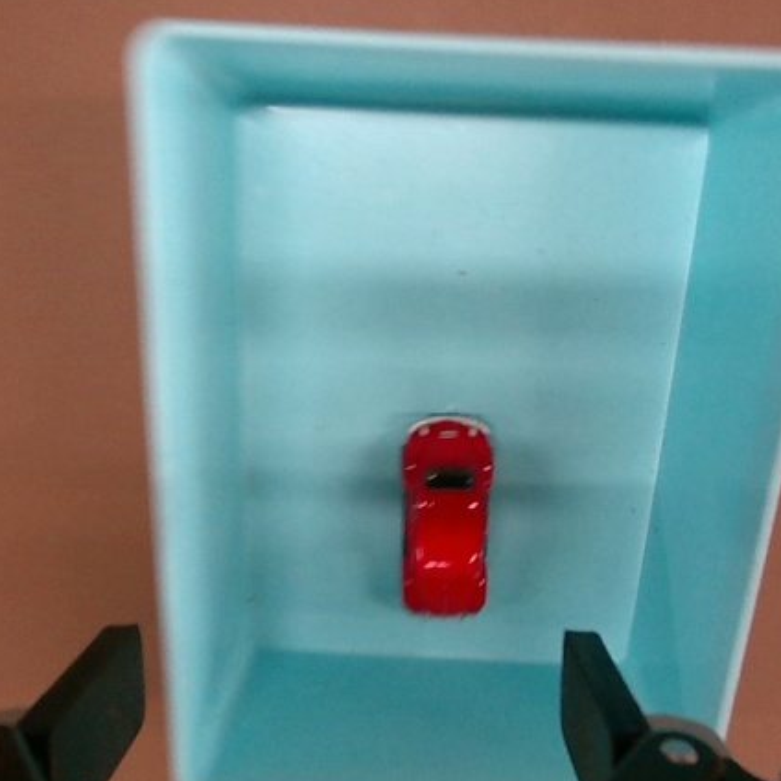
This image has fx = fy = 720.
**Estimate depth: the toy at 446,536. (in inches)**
13.5 inches.

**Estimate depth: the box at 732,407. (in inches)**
11.9 inches.

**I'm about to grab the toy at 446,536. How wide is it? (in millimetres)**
40 millimetres.

